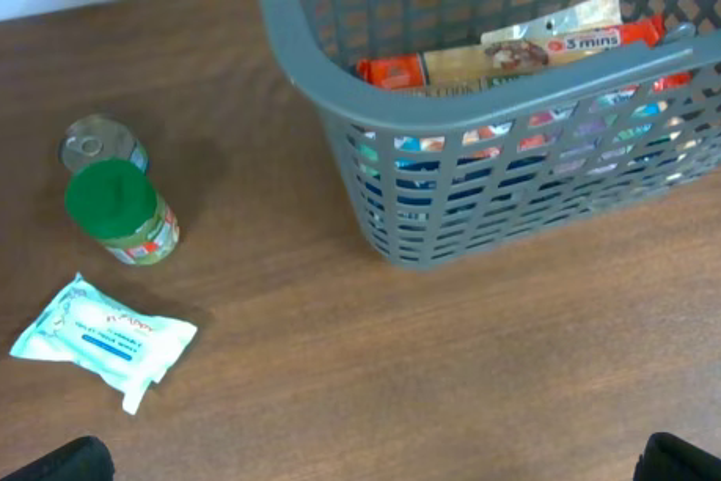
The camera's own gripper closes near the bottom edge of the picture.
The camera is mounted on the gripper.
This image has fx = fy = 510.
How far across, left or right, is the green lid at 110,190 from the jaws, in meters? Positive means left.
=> 0.232
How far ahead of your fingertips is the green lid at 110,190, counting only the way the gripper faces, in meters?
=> 0.337
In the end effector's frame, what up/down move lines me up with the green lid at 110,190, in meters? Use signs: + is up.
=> -0.043
